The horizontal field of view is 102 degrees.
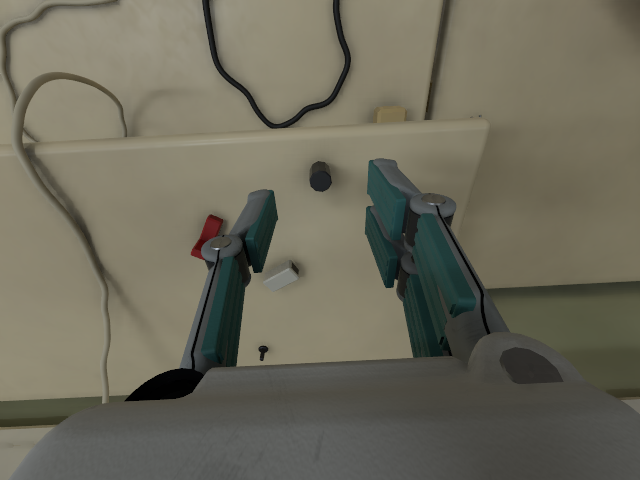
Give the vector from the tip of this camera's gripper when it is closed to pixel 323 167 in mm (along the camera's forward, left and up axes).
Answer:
(77, -2, 46)

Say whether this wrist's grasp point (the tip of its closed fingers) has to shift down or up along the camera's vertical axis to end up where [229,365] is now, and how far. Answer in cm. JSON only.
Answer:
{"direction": "down", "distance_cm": 4.4}

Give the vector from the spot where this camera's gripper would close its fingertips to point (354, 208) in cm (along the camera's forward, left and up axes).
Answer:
(11.6, -3.2, 1.8)

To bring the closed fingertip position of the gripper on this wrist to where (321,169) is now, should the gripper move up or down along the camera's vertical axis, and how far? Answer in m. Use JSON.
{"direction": "up", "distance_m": 0.044}

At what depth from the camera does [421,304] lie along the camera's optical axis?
8.6 centimetres

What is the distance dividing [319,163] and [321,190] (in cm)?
2.5

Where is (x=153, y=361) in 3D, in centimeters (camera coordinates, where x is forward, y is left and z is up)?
(37.5, 24.1, -17.6)

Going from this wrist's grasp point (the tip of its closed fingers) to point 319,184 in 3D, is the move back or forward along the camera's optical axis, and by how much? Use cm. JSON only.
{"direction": "forward", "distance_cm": 7.5}

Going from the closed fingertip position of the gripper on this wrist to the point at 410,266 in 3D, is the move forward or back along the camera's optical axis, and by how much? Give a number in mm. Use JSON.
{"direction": "back", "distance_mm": 30}

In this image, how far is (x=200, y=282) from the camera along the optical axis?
11.55 inches

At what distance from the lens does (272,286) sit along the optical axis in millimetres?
276

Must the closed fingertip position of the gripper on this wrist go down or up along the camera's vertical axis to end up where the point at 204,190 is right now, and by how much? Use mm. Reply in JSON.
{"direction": "up", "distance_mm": 33}

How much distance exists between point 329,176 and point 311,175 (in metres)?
0.01

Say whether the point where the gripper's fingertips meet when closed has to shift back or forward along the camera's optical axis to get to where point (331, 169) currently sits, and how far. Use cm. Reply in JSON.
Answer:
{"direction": "forward", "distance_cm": 9.5}

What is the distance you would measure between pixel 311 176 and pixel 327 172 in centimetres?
1.3

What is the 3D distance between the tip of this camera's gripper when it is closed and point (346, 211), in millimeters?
121

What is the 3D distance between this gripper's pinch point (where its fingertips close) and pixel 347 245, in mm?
143

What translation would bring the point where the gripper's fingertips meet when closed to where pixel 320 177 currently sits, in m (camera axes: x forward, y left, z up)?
(0.072, 0.001, 0.037)

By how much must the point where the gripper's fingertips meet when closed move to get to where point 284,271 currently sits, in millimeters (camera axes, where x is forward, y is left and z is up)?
(136, 37, -44)

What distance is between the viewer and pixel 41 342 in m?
0.34
